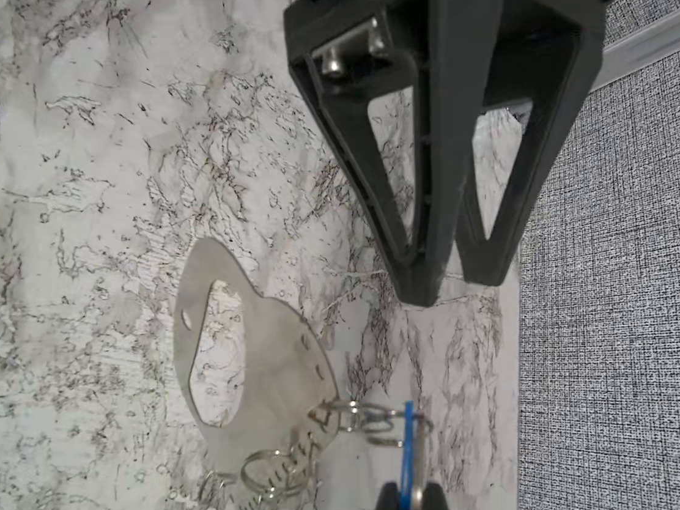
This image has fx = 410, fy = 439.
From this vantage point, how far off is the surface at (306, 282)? 41.4 cm
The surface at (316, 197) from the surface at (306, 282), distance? 8.6 cm
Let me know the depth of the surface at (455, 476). 48.3 cm
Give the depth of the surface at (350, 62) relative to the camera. 12.9 cm
